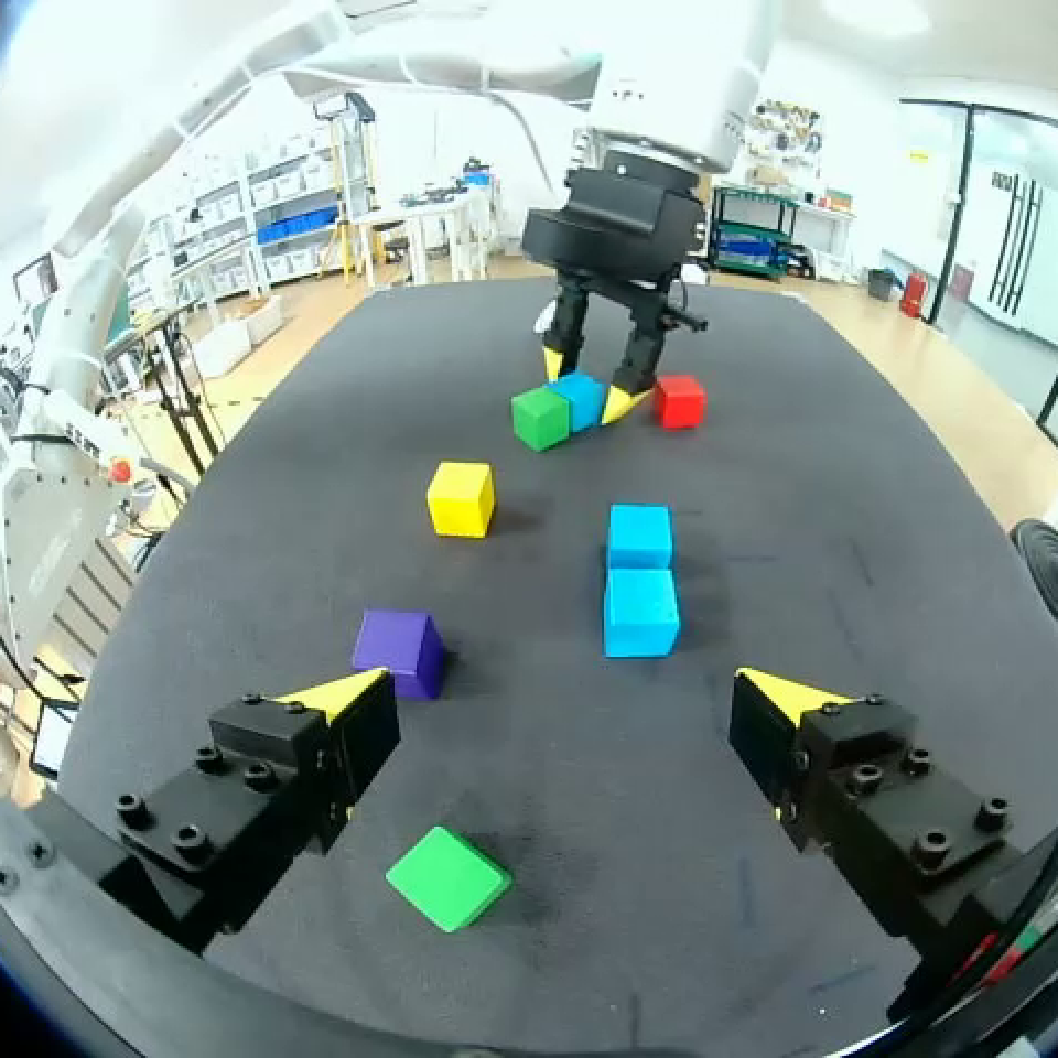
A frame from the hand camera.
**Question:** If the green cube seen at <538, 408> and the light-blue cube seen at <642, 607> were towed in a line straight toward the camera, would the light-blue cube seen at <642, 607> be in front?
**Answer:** Yes.

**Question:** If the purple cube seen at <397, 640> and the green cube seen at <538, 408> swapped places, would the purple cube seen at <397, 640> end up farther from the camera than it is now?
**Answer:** Yes.

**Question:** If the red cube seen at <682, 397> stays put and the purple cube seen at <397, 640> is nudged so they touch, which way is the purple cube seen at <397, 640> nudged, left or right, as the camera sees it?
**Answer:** Right.

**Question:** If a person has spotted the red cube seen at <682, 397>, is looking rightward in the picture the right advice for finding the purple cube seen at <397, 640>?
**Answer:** No.

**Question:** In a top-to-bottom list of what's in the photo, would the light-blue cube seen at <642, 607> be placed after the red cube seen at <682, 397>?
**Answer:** Yes.

